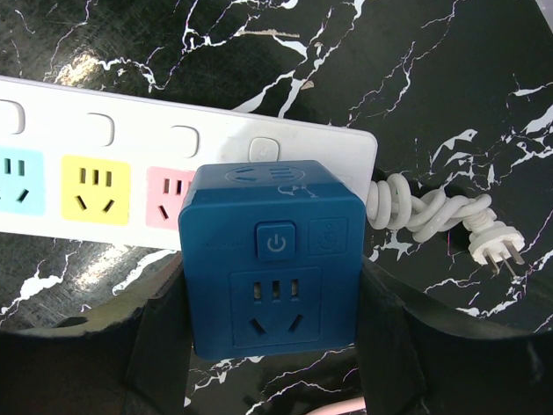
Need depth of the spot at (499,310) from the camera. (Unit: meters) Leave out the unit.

0.253

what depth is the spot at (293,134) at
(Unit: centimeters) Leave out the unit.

17.9

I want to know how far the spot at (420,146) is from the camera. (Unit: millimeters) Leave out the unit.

218

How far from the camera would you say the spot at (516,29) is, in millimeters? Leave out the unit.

206

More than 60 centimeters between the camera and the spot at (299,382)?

No.

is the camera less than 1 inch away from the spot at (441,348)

No.

